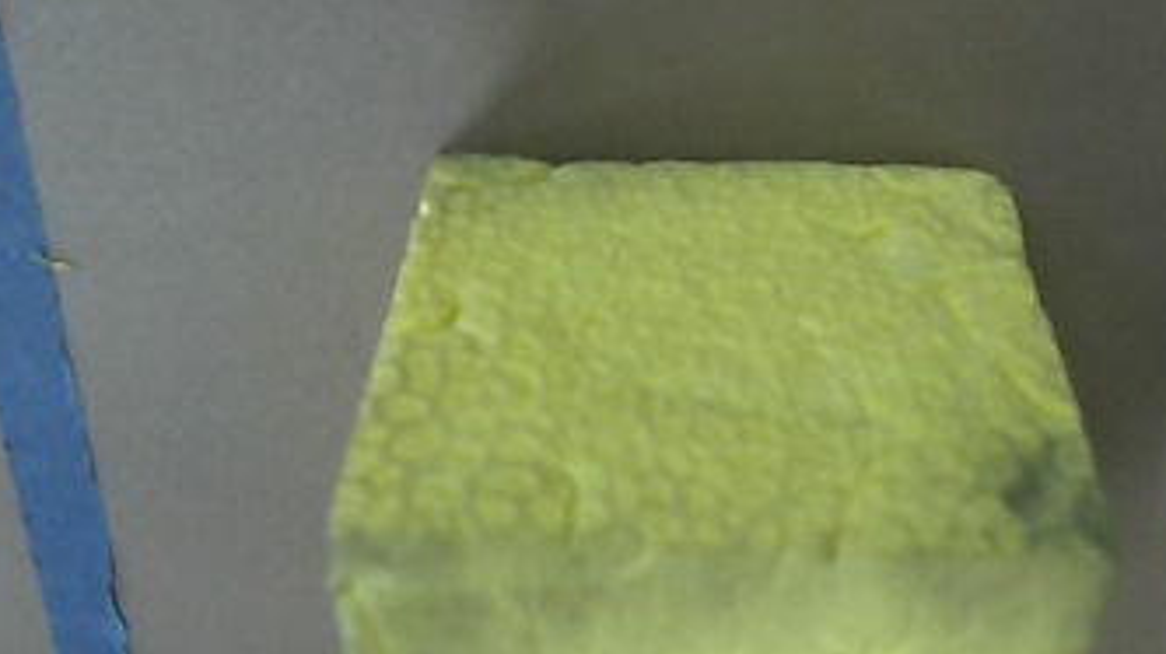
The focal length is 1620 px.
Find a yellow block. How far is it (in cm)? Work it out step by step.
Pixel: (716, 536)
Edges: (334, 575), (1108, 575)
Size in the image = 1108 − 334 = 774 px
True size ≈ 5.8 cm
Distance from the camera = focal length × true size / size in the image = 1620 × 5.8 / 774 = 12.1 cm
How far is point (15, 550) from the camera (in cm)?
19.8
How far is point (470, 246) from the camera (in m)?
0.153
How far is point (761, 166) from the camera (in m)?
0.169
